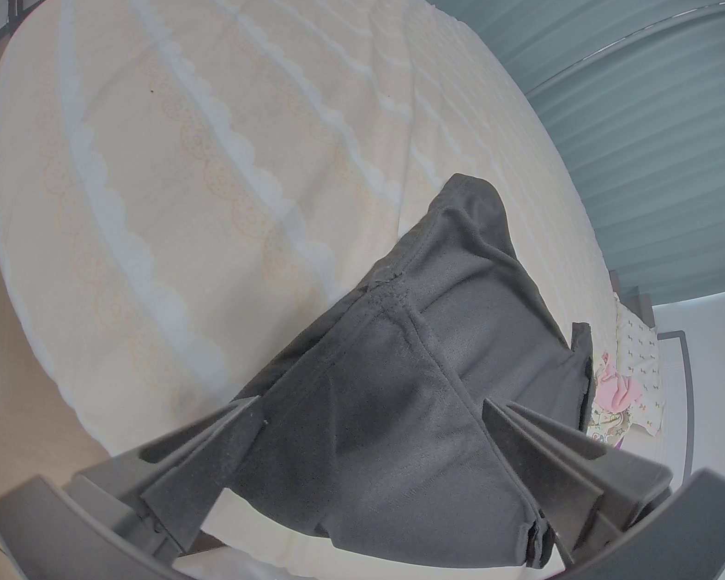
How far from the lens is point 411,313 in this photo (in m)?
0.145

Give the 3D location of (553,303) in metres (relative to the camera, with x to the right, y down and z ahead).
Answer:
(0.309, 0.023, 0.322)

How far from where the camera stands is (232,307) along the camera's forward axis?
4.15 inches

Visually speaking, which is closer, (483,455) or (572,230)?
(483,455)

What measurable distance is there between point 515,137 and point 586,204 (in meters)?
1.265

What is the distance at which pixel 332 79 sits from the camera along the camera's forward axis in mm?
162

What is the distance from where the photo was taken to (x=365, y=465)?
0.378ft

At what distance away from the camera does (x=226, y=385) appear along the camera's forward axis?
0.097 m

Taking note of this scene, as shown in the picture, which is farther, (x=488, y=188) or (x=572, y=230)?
(x=572, y=230)

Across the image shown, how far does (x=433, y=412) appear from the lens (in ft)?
0.467

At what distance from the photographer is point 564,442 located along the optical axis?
0.161 feet

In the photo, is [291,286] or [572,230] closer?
[291,286]

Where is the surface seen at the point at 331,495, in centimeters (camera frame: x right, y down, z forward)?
(-1.7, 10.8, 10.2)

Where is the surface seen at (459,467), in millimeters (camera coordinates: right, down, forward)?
(72, 134, 148)

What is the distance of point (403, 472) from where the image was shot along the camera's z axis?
0.123m

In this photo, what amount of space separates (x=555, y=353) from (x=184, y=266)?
428 millimetres

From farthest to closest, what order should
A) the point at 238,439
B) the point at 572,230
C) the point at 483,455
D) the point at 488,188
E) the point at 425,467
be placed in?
the point at 572,230, the point at 488,188, the point at 483,455, the point at 425,467, the point at 238,439

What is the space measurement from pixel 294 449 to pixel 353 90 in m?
0.261

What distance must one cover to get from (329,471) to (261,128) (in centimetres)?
20.1

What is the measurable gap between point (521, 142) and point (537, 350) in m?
0.474

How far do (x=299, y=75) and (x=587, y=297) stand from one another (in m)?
0.781

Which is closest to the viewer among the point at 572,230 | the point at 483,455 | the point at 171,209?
the point at 171,209

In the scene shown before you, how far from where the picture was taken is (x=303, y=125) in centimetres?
14.2
